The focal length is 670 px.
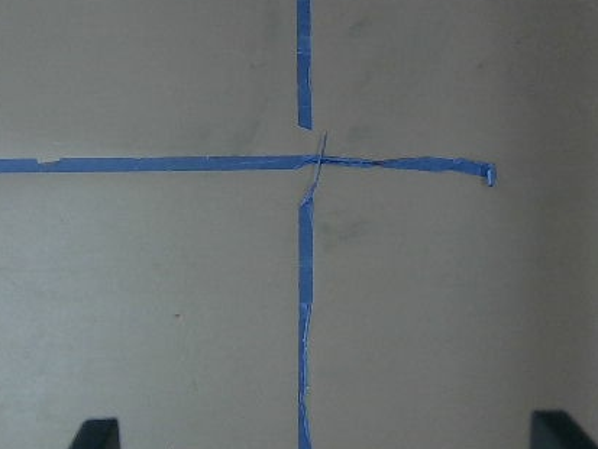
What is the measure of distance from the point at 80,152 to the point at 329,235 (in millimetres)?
187

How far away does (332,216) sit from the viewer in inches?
19.09

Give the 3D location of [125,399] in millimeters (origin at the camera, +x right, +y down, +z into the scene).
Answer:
(-127, 127, 492)

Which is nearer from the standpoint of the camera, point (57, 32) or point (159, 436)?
point (57, 32)

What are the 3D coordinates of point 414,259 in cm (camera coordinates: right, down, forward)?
(8.3, 2.5, 49.2)

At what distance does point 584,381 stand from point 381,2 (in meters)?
0.313

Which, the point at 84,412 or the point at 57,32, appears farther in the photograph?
the point at 84,412

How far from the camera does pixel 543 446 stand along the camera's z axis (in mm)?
142

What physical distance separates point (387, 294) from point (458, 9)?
209 millimetres

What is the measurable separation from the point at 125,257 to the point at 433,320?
22.8 cm

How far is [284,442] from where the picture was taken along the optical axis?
0.502 metres

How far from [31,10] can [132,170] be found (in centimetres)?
13.2

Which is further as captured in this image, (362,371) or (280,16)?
(362,371)

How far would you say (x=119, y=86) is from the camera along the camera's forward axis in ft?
1.528

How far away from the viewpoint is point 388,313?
0.495 meters

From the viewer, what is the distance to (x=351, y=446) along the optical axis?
505 mm

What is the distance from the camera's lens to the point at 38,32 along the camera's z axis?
45.8 cm

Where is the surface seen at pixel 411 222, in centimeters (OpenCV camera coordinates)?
(8.1, -0.2, 48.8)

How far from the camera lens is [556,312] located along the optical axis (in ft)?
1.646

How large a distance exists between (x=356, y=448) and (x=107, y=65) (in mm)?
330

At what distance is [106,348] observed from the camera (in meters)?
0.487
